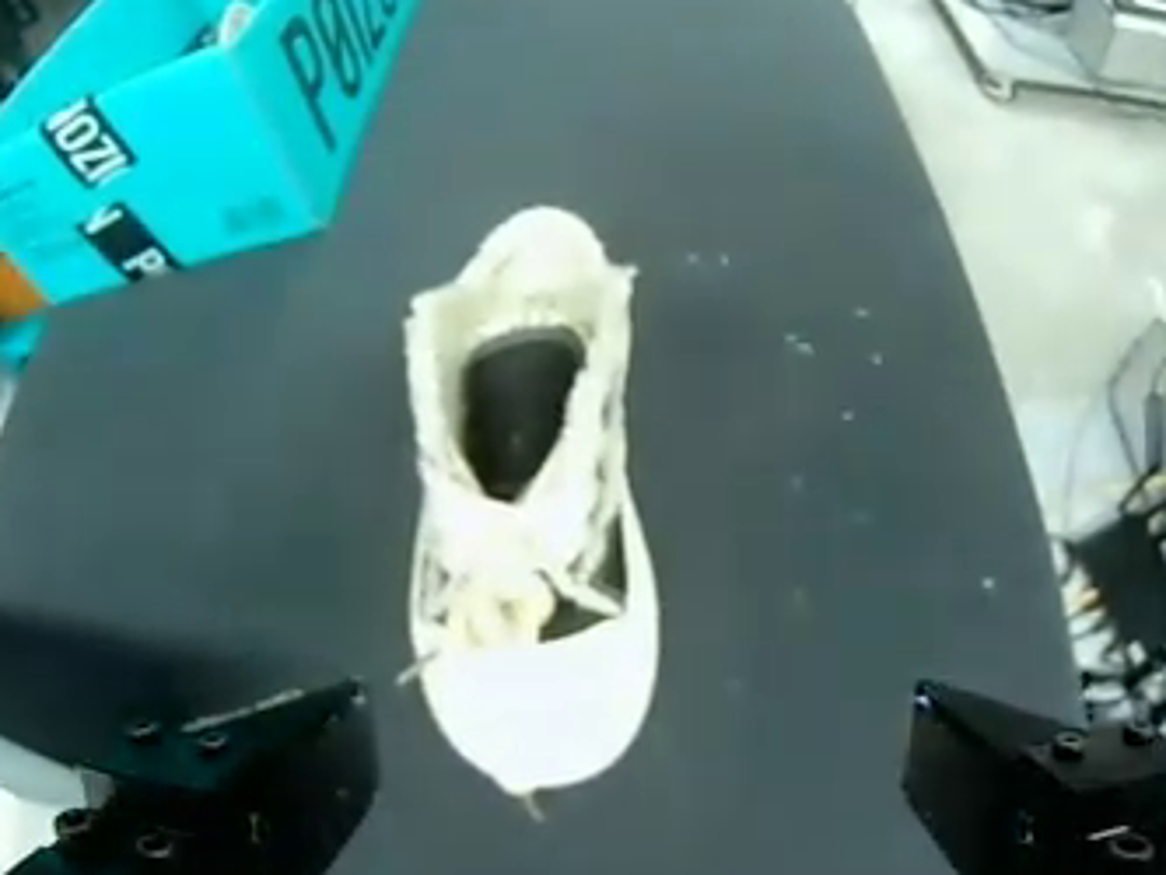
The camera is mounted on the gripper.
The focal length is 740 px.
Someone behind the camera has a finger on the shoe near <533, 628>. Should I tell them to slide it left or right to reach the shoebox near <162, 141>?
Left.
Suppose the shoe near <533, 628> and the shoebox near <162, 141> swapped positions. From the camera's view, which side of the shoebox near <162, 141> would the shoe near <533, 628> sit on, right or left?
Left.
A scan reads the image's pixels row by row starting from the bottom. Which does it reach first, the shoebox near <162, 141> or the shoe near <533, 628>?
The shoe.
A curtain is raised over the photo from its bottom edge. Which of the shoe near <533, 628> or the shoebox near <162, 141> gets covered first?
The shoe.
